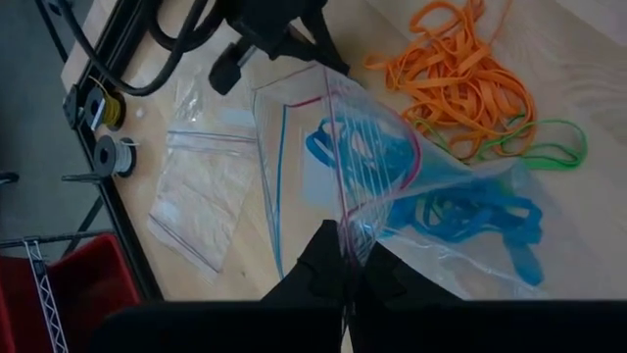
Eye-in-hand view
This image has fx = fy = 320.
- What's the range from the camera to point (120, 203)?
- Roughly 0.530 m
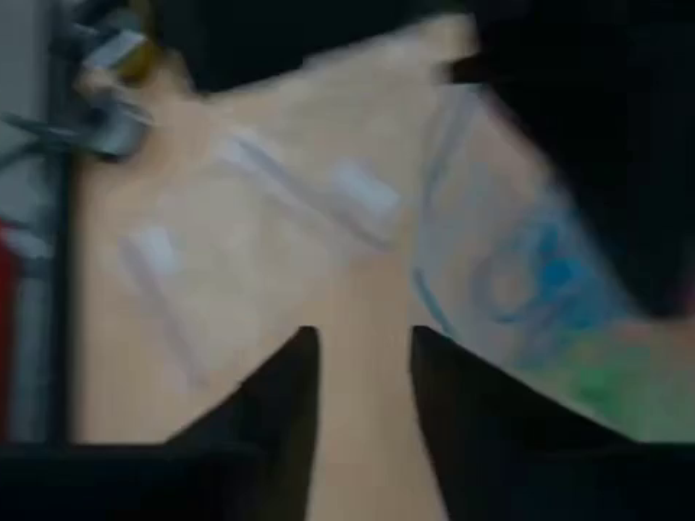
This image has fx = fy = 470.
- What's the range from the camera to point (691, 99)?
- Roughly 0.085 m
